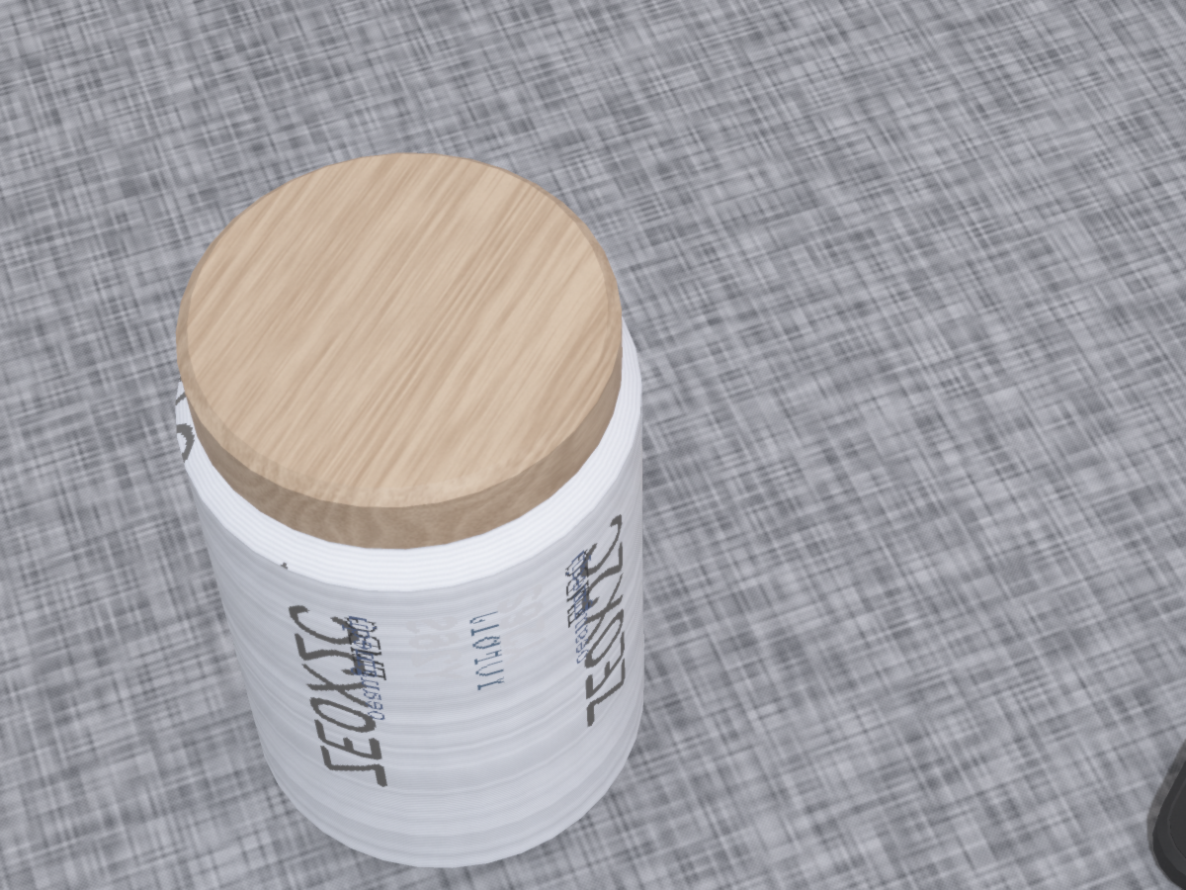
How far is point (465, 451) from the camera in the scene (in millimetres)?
358

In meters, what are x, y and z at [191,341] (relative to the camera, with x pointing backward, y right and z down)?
(-0.370, -0.059, -0.015)

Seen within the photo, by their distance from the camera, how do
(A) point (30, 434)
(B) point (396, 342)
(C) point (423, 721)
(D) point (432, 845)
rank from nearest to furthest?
(B) point (396, 342), (C) point (423, 721), (D) point (432, 845), (A) point (30, 434)

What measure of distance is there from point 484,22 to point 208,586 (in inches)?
6.22

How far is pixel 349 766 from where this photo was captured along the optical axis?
0.420 metres

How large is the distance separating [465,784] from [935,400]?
0.143 meters

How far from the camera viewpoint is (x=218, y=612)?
0.484m

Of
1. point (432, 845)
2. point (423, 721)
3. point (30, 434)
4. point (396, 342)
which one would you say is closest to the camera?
point (396, 342)

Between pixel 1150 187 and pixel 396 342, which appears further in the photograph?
pixel 1150 187

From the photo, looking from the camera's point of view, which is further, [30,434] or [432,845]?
[30,434]

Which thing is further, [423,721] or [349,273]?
[423,721]

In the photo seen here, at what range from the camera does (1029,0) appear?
0.572 m

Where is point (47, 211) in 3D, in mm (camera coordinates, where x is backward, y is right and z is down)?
(-542, -118, -50)

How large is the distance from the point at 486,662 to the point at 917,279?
17.5cm

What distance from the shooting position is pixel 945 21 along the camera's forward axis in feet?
1.867

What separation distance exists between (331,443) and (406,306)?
1.05 inches

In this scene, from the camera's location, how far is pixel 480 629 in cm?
38.1

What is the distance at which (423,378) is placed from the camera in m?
0.366

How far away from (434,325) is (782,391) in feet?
0.503

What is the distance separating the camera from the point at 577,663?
1.334 feet

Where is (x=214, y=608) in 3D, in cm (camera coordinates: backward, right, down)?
(-48.4, -7.3, 3.2)

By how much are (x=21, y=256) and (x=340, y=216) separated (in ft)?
0.568

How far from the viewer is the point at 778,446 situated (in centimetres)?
50.3
